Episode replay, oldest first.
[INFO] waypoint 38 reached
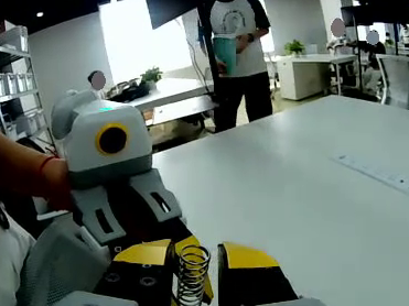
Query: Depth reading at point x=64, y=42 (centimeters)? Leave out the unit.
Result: 332.4
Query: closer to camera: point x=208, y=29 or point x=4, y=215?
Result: point x=4, y=215
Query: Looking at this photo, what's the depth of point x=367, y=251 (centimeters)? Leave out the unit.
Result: 29.7
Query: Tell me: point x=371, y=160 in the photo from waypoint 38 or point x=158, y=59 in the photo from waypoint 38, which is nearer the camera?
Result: point x=371, y=160 in the photo from waypoint 38
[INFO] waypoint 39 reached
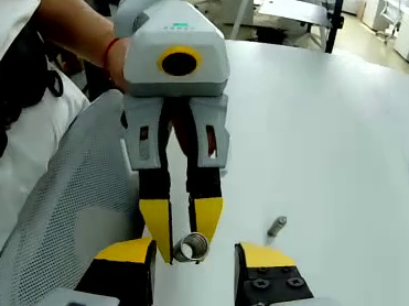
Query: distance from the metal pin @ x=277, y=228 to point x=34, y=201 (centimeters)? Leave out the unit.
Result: 32.6
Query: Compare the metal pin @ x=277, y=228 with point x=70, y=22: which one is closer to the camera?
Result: point x=70, y=22
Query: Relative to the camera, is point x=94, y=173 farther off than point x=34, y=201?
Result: Yes.
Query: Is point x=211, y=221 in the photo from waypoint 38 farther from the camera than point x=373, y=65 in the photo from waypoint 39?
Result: No.
